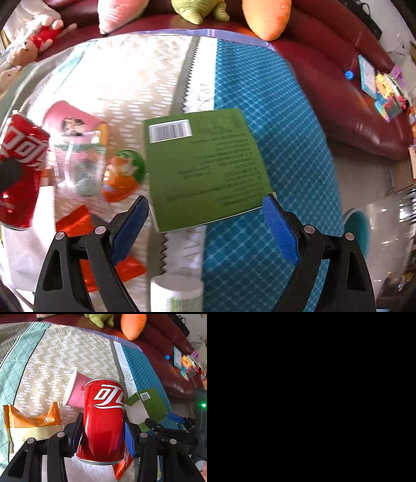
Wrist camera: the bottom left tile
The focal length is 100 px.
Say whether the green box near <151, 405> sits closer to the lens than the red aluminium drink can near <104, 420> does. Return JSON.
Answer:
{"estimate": false}
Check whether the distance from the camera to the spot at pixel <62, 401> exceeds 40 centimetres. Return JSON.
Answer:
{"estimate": false}
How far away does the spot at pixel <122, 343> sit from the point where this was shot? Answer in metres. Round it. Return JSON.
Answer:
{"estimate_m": 0.46}
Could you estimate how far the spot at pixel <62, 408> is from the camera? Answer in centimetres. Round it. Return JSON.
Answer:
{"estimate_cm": 20}
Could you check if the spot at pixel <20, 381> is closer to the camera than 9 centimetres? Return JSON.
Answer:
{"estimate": false}
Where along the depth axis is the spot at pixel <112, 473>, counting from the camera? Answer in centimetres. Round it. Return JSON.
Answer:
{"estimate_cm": 16}
